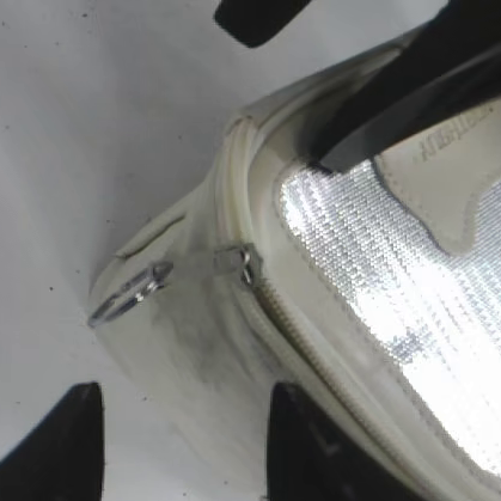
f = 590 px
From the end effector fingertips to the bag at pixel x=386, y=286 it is 8.3 cm.
